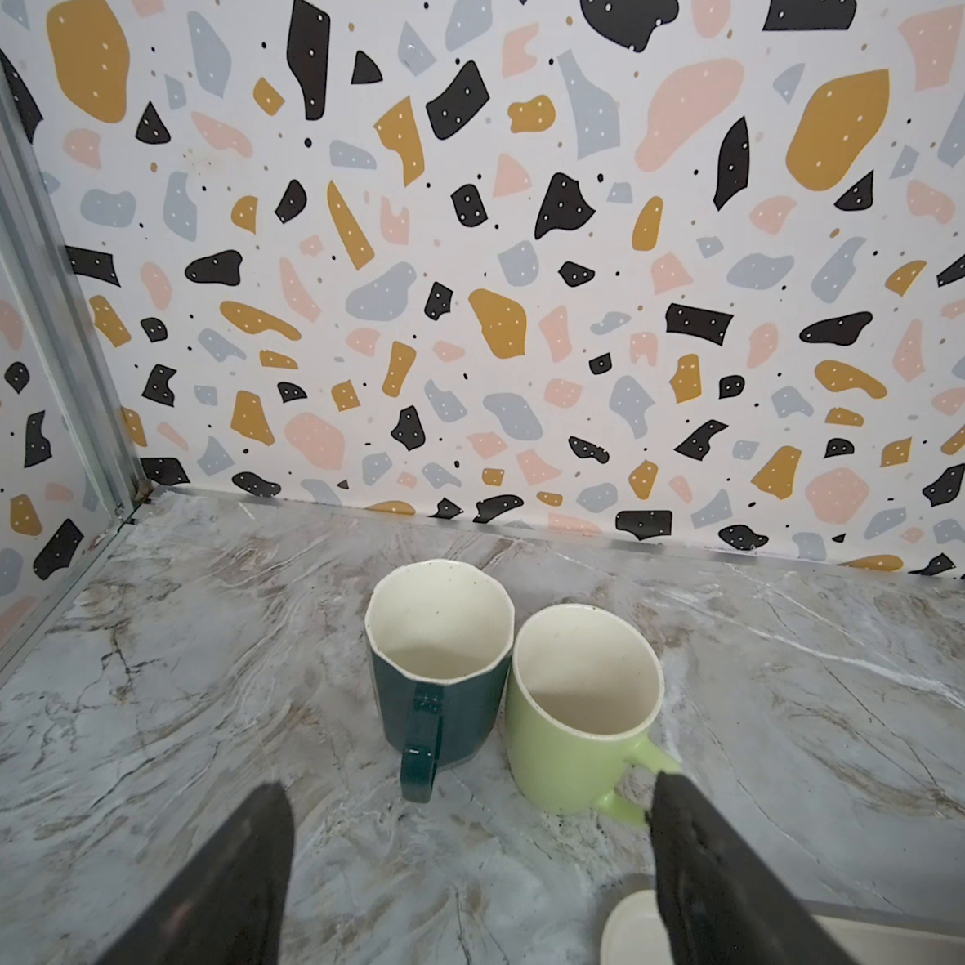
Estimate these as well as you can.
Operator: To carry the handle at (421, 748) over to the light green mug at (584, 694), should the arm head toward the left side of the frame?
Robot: no
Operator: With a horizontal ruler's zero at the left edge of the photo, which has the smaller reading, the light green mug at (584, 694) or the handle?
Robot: the handle
